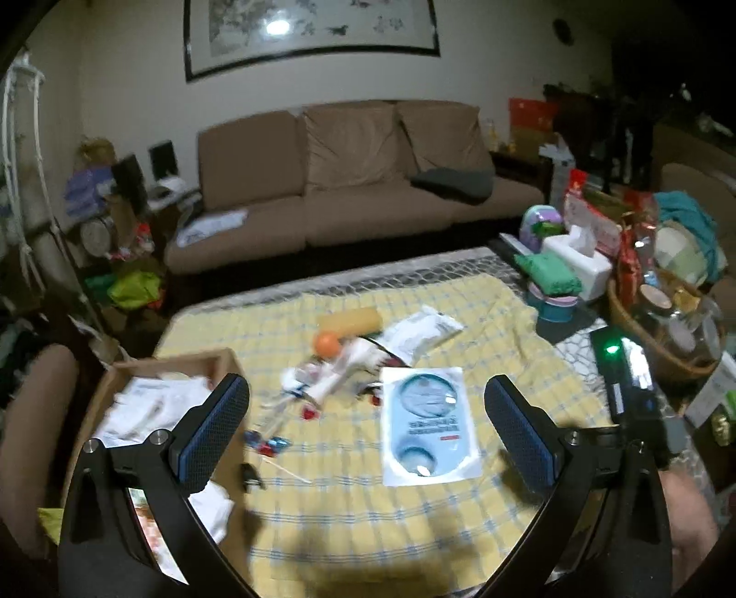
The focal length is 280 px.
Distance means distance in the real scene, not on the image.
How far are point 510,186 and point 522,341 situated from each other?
4.011 ft

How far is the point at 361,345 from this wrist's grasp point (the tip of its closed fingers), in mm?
271

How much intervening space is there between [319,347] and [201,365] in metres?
0.169

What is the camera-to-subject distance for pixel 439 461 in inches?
10.89

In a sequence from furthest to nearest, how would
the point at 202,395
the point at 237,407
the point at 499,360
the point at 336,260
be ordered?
the point at 336,260
the point at 499,360
the point at 202,395
the point at 237,407

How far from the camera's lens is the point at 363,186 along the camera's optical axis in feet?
4.472

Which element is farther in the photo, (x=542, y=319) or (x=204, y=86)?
(x=204, y=86)

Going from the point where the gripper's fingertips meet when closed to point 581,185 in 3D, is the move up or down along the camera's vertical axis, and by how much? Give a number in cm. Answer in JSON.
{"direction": "up", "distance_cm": 33.9}

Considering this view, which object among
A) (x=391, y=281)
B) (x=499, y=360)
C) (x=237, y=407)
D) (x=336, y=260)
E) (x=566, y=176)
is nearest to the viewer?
(x=237, y=407)

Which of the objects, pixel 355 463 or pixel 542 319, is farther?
pixel 542 319

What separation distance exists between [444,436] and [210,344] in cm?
42.6

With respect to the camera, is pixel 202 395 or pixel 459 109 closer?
pixel 202 395

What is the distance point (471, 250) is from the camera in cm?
70.5

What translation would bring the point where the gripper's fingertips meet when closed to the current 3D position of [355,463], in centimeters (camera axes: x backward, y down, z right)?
(-15.4, 15.5, -1.1)

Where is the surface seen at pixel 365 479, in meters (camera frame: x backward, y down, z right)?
(-0.267, 0.200, 0.001)

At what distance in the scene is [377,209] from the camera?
109.2cm

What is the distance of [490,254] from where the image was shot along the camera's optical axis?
0.685 m

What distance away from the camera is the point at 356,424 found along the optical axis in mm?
331

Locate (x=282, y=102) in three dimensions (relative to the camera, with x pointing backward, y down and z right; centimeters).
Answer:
(-135.6, -116.3, -49.6)

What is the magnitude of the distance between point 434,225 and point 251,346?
90.2 centimetres

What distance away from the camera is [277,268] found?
1.085 metres

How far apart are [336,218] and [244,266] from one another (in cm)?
41.1

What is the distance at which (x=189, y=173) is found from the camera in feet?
4.530

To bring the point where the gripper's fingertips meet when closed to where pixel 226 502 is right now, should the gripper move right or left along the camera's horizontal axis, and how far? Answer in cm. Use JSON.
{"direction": "left", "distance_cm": 11.5}

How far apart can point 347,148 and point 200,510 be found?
59.94 inches

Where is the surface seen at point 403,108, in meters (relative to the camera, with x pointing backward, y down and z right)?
(-1.382, -1.101, 0.220)

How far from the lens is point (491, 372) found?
1.227ft
